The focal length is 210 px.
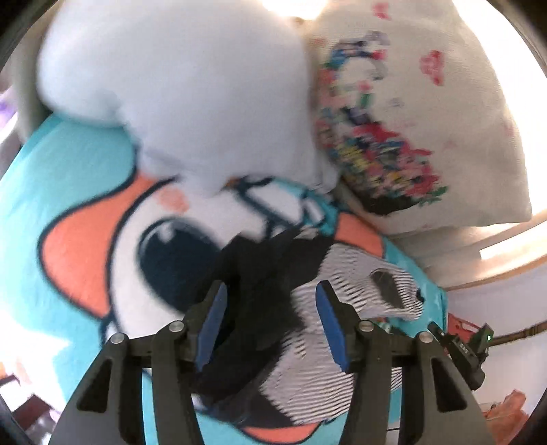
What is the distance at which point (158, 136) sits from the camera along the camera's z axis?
0.519ft

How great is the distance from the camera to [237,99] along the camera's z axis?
0.459 ft

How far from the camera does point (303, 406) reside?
0.183 metres

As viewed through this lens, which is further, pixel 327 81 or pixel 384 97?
pixel 327 81

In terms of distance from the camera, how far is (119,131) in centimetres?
18.0

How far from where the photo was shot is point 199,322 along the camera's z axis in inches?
3.03

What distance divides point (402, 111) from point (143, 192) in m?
0.253

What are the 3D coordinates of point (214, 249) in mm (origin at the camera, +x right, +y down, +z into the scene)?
(-59, 20, 209)

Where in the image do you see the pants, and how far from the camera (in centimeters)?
[308,346], 19.9 centimeters

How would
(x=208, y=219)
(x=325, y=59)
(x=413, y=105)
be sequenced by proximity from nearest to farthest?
(x=413, y=105) < (x=325, y=59) < (x=208, y=219)

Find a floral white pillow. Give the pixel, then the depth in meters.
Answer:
(427, 130), 0.127 meters

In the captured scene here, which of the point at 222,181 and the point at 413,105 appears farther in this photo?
the point at 222,181

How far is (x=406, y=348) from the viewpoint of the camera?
6.1 centimetres

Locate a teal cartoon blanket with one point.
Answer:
[62, 192]

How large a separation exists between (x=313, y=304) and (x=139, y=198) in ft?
0.693

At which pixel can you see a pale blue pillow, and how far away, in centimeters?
(191, 96), 12.7 centimeters

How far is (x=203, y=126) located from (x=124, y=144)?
0.379 feet

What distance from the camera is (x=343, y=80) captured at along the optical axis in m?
0.143

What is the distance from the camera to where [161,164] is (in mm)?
193

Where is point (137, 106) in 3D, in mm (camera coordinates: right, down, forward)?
(-112, -102, 125)

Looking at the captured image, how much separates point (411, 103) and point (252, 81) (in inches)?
5.04
